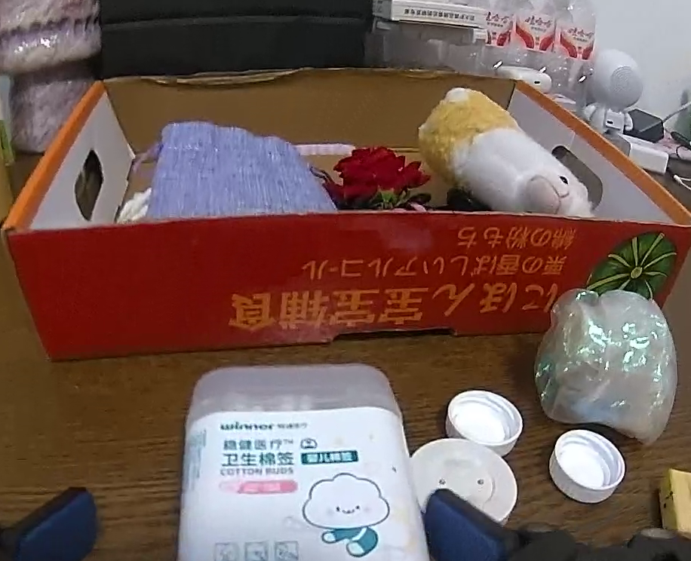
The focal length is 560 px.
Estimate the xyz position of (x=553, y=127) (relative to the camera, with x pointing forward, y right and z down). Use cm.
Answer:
(38.1, 15.3, -11.5)

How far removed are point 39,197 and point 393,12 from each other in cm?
36.6

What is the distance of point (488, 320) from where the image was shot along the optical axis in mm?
261

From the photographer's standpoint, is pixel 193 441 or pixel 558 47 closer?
pixel 193 441

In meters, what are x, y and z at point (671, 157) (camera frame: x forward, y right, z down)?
(0.684, 0.463, -0.186)

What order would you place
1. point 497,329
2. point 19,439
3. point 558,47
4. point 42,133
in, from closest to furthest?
point 19,439, point 497,329, point 42,133, point 558,47

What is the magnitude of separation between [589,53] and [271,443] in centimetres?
68.1

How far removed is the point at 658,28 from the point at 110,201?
76.6 centimetres

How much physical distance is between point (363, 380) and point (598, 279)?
16.3 cm

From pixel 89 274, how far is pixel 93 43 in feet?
1.26

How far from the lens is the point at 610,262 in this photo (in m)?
0.25

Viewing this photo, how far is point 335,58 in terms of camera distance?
52.2 cm

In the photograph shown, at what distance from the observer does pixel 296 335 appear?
0.801 feet

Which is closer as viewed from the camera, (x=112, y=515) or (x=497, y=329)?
(x=112, y=515)

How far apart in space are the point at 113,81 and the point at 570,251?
320 millimetres

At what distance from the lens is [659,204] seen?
10.97 inches

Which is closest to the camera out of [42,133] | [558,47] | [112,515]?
[112,515]

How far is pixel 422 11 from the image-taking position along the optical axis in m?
0.47

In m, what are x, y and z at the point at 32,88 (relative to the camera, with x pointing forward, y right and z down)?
(0.475, -0.301, -0.204)

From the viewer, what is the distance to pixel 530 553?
8.4 cm

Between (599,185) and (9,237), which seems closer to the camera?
(9,237)

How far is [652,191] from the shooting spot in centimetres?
28.5

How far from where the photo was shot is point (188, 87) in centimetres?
38.1
